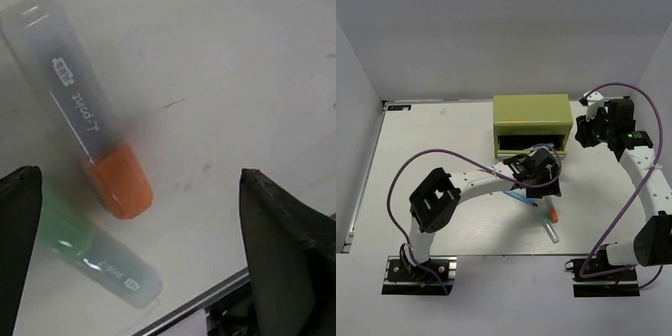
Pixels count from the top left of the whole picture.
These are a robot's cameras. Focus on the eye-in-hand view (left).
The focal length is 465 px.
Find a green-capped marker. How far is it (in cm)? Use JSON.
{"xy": [103, 260], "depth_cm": 23.6}
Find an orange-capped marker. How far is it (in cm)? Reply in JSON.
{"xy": [75, 103], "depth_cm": 19.3}
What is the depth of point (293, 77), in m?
0.266
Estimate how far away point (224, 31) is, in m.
0.226
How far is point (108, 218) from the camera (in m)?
0.243
